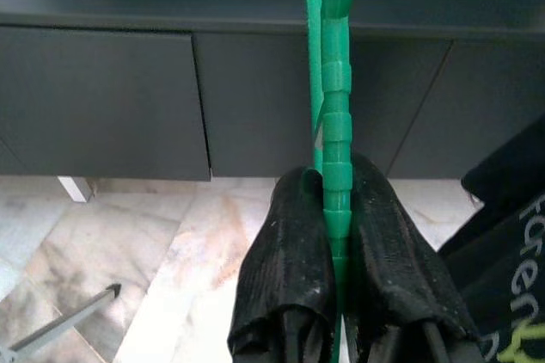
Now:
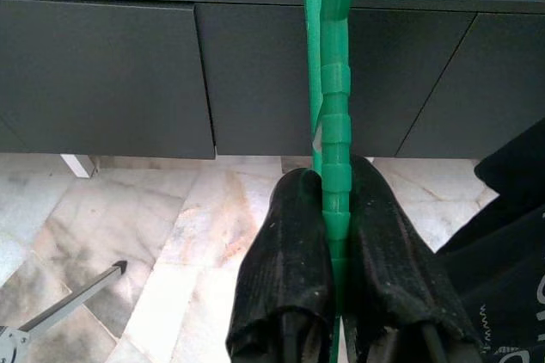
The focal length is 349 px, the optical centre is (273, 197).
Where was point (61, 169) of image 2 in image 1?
[58, 193]
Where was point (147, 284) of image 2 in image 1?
[140, 307]
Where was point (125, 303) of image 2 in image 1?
[118, 327]
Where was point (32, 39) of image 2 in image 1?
[38, 66]
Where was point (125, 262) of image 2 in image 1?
[118, 286]
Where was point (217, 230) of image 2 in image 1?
[211, 252]
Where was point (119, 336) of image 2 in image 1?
[111, 362]
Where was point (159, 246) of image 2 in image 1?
[154, 269]
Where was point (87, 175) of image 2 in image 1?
[84, 200]
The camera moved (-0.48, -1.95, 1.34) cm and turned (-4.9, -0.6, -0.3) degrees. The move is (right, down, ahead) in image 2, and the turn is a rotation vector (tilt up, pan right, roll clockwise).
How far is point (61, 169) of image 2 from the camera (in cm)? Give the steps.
In image 1: (58, 193)
Lens distortion: small
Corrected for the turn = (58, 193) rotated by (4.9, 0.6, 0.3) degrees = (62, 162)
Shift in y = 162 - 169 = -7 px, too small to triangulate
Depth: about 97.2 cm
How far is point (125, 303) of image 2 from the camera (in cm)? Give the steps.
In image 1: (118, 327)
Lens distortion: small
Corrected for the turn = (118, 327) rotated by (4.9, 0.6, 0.3) degrees = (126, 293)
Shift in y = 293 - 303 = -10 px
Pixels from centre = 293 - 197 = 96 px
Depth = (focal length * move down - pixels from centre * move ahead) / shift = (349 * (-1.95) - 96 * 1.34) / (-10) = (-680.55 - 128.64) / (-10) = -809.19 / (-10) = 80.9 cm
